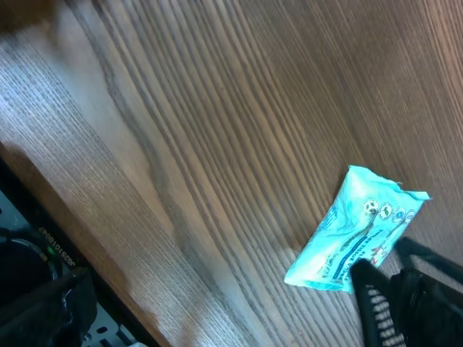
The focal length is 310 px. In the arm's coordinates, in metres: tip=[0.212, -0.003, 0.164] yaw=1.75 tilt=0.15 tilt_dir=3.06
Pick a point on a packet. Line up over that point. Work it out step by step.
Packet: pixel (352, 231)
Where the gripper would land: (237, 149)
Gap right in the image ≈ 0.093 m
Gap up in the image ≈ -0.059 m
Image right, in the arm's axes = (cos(yaw), sin(yaw)) = (cos(1.75), sin(1.75)) = (-0.178, 0.984)
Image up, in the arm's axes = (-sin(yaw), cos(yaw)) = (-0.984, -0.178)
Move = gap right * image right + gap up * image up = 0.093 * (-0.178, 0.984) + (-0.059) * (-0.984, -0.178) = (0.042, 0.102) m
New position = tip + move = (0.212, -0.003) + (0.042, 0.102) = (0.254, 0.099) m
Distance to move = sqrt(0.042^2 + 0.102^2) = 0.110 m
Lined up before moving (within 0.02 m)? 0.110 >= 0.02, so no
